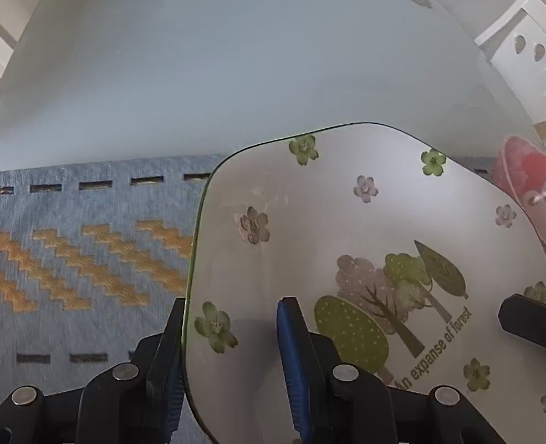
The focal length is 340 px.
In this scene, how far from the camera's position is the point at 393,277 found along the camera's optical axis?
0.167 meters

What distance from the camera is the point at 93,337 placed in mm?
183

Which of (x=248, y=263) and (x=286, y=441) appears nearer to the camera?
(x=286, y=441)

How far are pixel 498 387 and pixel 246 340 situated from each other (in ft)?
0.474

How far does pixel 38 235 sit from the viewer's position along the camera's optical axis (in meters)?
0.198

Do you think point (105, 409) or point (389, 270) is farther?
point (389, 270)

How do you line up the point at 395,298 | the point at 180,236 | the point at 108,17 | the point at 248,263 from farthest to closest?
the point at 108,17
the point at 180,236
the point at 395,298
the point at 248,263

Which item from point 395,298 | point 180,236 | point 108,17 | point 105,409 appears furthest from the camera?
point 108,17

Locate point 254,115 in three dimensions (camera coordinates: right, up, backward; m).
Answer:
(-0.015, 0.093, -0.290)

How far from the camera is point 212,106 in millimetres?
284

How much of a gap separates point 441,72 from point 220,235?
1.523 feet

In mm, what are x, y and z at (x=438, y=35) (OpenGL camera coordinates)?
(305, 327, -495)

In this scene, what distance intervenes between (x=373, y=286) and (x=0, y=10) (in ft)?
1.926

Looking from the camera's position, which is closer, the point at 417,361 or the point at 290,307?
the point at 290,307

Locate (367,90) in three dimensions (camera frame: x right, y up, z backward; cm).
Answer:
(10.7, 14.3, -35.0)

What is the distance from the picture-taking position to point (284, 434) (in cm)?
10.3

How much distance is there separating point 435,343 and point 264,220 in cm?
11.0

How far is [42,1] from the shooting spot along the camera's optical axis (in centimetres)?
31.2

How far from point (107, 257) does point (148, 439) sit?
167 millimetres

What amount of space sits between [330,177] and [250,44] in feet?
0.806

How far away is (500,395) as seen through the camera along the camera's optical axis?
0.137 m

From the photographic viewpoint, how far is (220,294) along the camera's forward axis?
0.116m

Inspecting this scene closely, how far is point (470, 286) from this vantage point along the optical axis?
171mm
